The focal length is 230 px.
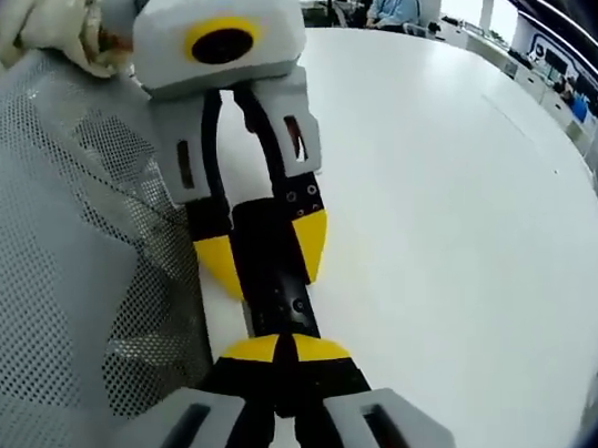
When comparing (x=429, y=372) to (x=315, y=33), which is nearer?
(x=429, y=372)

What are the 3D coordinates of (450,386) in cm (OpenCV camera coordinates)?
(11.2, 11.5, 10.9)

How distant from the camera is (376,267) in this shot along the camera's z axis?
0.521 ft

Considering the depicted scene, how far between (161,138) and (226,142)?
0.141 metres

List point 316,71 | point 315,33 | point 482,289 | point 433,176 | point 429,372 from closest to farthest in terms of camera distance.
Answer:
point 429,372
point 482,289
point 433,176
point 316,71
point 315,33

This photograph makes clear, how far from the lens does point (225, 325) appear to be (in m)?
0.139

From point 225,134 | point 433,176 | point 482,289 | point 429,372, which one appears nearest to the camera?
point 429,372

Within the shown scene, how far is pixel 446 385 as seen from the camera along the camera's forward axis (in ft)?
0.362

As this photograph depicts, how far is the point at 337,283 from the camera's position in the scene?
0.154 m

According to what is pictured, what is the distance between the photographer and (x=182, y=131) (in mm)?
100

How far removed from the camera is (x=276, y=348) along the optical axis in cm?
9.4

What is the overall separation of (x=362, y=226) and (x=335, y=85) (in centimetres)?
23.6

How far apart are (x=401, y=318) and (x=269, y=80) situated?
165 millimetres

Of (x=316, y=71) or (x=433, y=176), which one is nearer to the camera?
(x=433, y=176)

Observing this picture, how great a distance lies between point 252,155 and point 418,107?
245 millimetres

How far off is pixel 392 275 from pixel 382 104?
0.756 ft

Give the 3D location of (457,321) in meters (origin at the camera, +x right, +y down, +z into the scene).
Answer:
(0.120, 0.071, 0.134)

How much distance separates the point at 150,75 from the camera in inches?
2.53

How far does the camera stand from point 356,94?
11.07 inches

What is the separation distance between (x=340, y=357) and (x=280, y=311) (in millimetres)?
57

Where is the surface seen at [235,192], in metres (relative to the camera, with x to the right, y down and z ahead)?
(-0.055, -0.028, 0.196)

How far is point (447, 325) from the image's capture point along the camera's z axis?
0.133 meters

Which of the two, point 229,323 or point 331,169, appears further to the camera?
point 331,169
